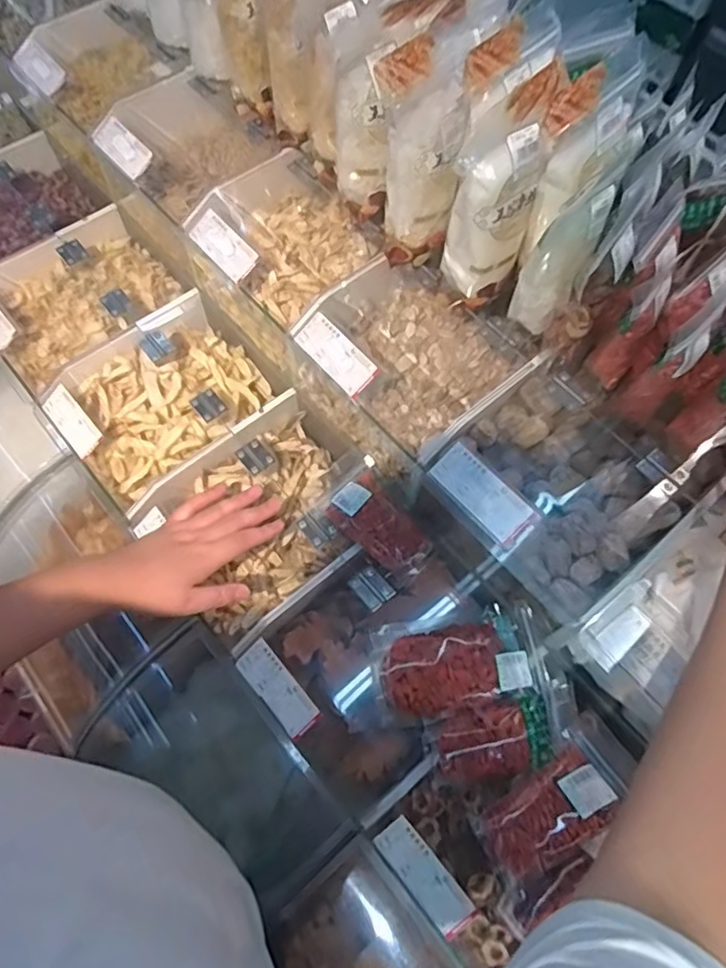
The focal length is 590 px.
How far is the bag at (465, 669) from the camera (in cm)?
54.8
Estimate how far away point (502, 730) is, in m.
0.508
